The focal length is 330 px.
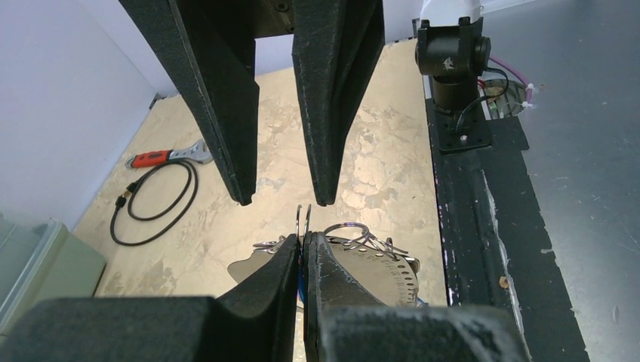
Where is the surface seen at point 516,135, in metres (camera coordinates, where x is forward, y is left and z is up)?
(0.442, -0.263, 0.067)

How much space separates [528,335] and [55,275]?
2.001ft

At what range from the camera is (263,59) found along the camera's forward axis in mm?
814

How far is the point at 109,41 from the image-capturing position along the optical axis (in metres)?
0.824

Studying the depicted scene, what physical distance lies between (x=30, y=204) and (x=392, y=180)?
2.251 ft

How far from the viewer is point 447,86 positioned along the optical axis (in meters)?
0.460

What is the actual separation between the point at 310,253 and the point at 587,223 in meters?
0.371

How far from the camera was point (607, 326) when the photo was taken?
0.291 metres

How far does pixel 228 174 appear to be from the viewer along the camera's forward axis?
0.122m

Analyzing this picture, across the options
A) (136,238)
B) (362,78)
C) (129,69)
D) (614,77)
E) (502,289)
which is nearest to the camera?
(362,78)

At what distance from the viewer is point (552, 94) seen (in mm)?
464

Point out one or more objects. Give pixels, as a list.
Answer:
- thin silvery metal keyring (304, 219)

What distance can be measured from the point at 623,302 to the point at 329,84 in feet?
1.204

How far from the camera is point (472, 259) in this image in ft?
1.204

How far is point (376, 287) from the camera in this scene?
187 millimetres

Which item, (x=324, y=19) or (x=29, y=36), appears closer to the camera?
(x=324, y=19)

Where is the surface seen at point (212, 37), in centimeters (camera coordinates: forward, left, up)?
(10.9, 3.8, 5.0)

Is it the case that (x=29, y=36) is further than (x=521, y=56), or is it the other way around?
(x=29, y=36)
